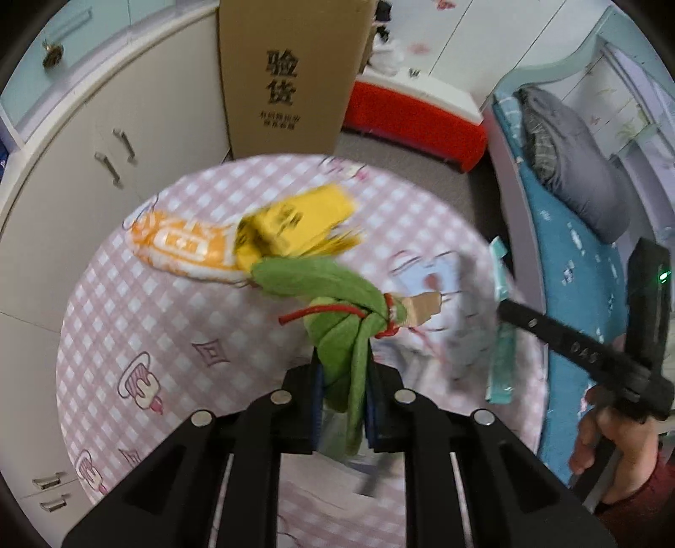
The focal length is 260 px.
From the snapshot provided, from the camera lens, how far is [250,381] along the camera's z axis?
0.186 m

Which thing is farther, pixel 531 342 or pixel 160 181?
pixel 160 181

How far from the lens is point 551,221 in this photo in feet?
2.570

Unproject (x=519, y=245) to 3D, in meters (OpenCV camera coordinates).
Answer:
(0.707, -0.142, 0.838)

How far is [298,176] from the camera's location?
0.827 ft

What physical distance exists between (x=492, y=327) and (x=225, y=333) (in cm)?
26.2

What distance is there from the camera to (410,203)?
26.9 centimetres

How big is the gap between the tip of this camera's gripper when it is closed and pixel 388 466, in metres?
0.093

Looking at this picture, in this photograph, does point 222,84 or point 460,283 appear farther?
point 222,84

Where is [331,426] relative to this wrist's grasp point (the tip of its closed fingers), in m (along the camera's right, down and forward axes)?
(-0.005, 0.065, 0.027)

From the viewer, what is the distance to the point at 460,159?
121.0cm

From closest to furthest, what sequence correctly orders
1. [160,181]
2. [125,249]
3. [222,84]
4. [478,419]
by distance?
[478,419]
[125,249]
[160,181]
[222,84]

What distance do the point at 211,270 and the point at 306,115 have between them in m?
0.839

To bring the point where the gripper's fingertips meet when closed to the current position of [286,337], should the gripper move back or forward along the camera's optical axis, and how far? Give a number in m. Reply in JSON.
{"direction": "forward", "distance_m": 0.072}

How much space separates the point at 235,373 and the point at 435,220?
25.0 centimetres

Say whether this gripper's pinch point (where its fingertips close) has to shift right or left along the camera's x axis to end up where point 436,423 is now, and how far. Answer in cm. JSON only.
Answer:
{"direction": "right", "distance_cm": 2.8}

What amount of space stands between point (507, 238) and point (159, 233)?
149.0cm

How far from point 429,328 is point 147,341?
25.5cm

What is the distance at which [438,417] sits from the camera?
65 millimetres

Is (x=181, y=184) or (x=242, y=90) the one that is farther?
(x=242, y=90)

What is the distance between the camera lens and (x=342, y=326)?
0.343 feet

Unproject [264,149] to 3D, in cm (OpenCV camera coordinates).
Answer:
(-31.3, -55.0, 94.5)

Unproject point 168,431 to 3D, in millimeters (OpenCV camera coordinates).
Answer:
(-145, 127, 156)

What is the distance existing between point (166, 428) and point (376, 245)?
25.7cm

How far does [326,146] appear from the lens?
0.923 meters

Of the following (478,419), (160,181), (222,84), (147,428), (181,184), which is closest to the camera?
(478,419)

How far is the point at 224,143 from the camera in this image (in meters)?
0.906
